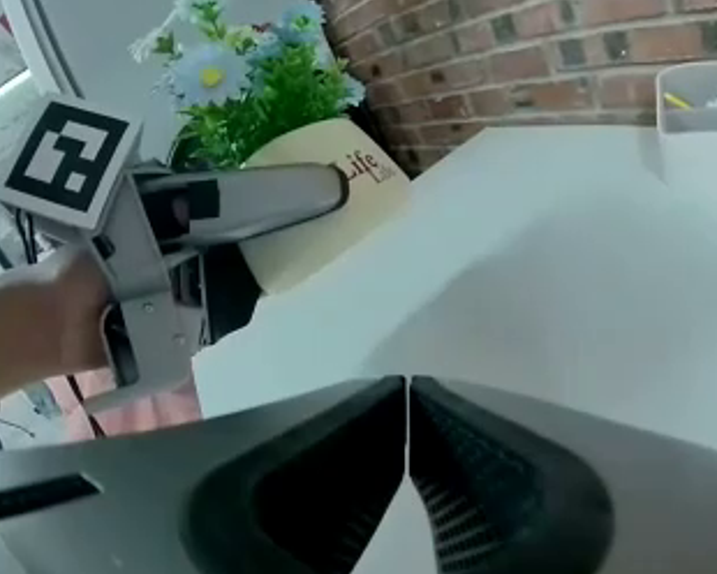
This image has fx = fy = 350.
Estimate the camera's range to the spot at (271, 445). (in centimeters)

7.4cm

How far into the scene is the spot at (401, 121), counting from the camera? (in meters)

0.758m

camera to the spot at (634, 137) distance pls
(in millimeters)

326mm

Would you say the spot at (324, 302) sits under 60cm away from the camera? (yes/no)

yes

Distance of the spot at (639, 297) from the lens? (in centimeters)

20.6cm

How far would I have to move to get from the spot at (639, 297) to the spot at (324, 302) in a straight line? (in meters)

0.306m

